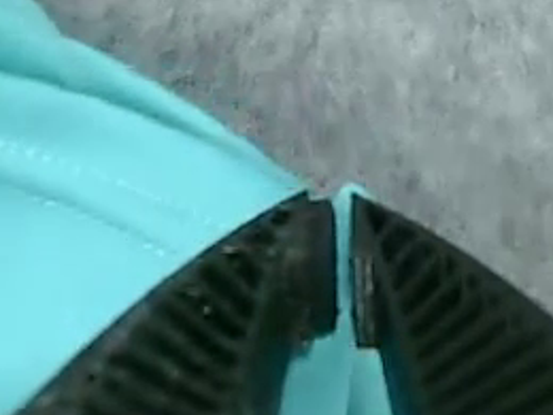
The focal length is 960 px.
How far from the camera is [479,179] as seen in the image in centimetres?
21.0

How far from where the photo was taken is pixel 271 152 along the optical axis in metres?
0.203

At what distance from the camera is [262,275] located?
0.383ft

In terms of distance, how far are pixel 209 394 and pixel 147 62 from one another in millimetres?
111

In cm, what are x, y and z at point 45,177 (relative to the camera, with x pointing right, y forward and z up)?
(-3.8, 16.8, 0.5)

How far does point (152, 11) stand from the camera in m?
0.197

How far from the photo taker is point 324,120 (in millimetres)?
204

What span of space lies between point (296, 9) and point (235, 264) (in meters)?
0.096

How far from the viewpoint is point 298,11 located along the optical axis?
0.201 metres

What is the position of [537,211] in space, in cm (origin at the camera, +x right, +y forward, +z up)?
(5.8, 21.3, -0.1)

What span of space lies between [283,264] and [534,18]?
11.7 cm

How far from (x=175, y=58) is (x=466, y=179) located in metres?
0.067

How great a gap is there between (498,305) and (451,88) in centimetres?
10.6

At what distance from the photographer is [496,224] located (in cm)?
21.2

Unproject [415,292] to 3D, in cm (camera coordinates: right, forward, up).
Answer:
(1.6, 11.4, -1.0)

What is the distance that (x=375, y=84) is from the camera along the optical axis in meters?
0.205

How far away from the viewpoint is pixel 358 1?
0.664 feet

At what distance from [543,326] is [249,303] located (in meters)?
0.033
